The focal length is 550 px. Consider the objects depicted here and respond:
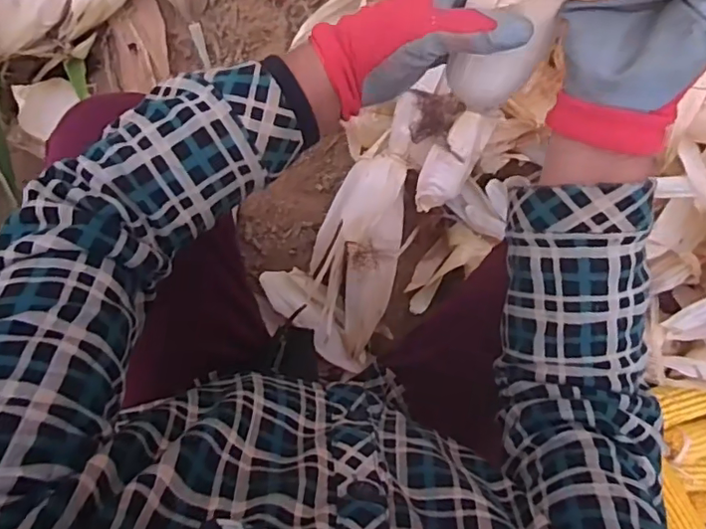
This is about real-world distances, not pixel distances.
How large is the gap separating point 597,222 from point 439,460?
181 millimetres

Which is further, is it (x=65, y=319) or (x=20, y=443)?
(x=65, y=319)

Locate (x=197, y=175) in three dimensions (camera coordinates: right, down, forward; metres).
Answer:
(-0.100, -0.057, 0.356)

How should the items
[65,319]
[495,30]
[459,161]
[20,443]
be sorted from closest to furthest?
[20,443]
[65,319]
[495,30]
[459,161]

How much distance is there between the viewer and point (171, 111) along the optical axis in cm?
34.8

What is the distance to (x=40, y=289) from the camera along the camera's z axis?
290 mm

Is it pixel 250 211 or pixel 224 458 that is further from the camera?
pixel 250 211

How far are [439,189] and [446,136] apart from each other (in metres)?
0.072

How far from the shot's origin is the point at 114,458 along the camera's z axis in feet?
0.835

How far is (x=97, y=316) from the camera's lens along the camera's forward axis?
0.291 meters

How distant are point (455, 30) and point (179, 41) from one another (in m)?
0.600

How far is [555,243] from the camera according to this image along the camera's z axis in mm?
362

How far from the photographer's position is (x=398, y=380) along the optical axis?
21.56 inches

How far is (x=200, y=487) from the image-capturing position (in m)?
0.275

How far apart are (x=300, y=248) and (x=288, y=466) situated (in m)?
0.541

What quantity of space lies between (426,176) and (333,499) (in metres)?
0.513

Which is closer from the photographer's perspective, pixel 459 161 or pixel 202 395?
pixel 202 395

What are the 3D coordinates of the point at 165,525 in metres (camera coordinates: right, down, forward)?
(-0.084, 0.117, 0.247)

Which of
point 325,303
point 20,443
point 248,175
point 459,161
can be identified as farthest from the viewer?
point 325,303

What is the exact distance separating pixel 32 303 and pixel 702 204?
0.660 meters

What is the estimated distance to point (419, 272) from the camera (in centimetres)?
83.9

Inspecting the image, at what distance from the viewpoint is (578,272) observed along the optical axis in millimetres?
359

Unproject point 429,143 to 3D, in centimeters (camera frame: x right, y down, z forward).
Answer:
(10.5, -16.6, 75.9)
